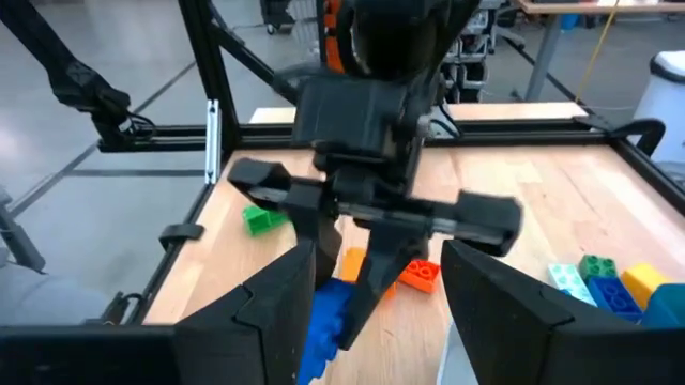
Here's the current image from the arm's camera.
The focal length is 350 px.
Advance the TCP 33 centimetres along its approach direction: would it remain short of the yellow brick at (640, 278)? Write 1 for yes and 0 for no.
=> 0
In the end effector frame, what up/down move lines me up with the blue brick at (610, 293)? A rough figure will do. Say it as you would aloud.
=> Eighteen centimetres down.
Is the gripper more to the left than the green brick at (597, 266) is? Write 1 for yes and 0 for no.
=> 1
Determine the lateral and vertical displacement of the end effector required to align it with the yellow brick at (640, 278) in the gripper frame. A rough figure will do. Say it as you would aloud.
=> Thirty-two centimetres right and seventeen centimetres down.
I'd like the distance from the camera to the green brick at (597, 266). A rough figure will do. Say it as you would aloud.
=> Forty-one centimetres.
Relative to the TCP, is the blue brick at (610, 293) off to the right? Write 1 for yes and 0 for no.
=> 1
